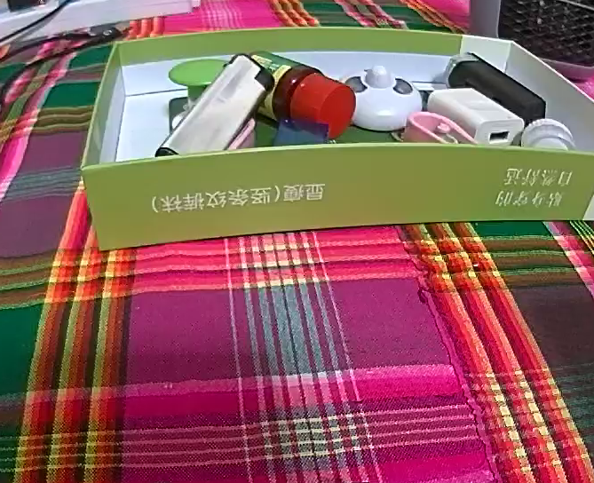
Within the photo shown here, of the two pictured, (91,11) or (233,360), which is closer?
(233,360)

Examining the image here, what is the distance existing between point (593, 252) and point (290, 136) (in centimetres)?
13.4

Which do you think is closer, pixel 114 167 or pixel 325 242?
pixel 114 167

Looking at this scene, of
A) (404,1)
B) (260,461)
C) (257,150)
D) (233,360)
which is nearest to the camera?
(260,461)

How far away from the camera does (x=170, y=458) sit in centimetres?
12.6

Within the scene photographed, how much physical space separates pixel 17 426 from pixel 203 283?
75 millimetres

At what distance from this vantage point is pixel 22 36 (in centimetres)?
43.2

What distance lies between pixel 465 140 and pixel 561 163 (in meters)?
0.048

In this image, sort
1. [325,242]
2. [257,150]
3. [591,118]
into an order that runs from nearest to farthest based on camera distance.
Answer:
[257,150] < [325,242] < [591,118]

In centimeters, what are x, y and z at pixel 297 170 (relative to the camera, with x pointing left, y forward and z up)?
(0.0, 18.1, 2.4)

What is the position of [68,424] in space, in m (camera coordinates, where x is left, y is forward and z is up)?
(0.062, 0.132, -0.048)

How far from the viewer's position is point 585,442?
0.134 m

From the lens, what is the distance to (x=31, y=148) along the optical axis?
0.254 m

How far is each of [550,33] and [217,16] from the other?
0.890 ft

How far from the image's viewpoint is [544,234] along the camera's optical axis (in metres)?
0.211

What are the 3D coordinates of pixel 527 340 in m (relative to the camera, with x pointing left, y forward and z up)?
(-0.075, 0.165, -0.029)

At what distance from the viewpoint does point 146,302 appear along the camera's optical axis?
16.9 cm

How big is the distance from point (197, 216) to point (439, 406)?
10.1 cm

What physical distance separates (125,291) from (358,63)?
0.671 feet

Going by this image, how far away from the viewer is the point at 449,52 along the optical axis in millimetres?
316

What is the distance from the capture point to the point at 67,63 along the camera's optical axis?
361 mm

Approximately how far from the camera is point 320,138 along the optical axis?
22.5cm
